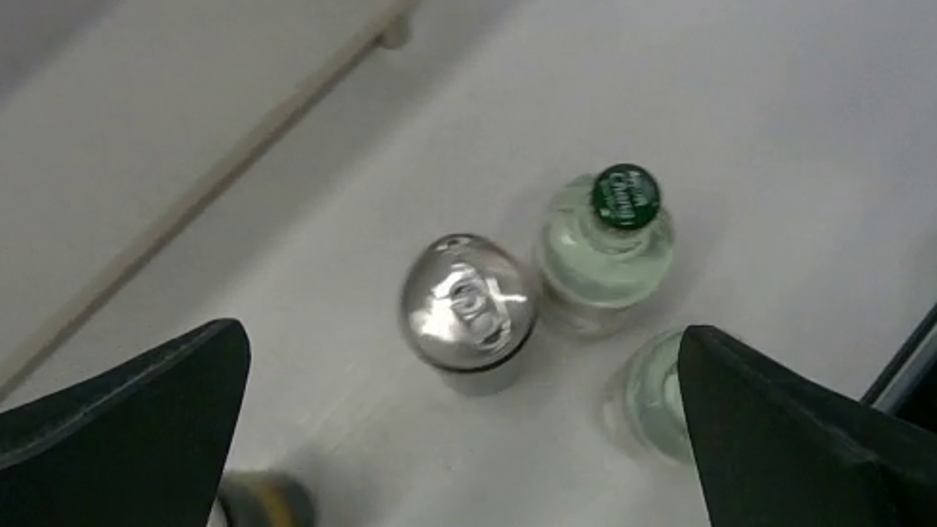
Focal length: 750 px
**What width must the gripper clear to close on the green-capped bottle at (604, 250) in inches? Number only.**
2.4

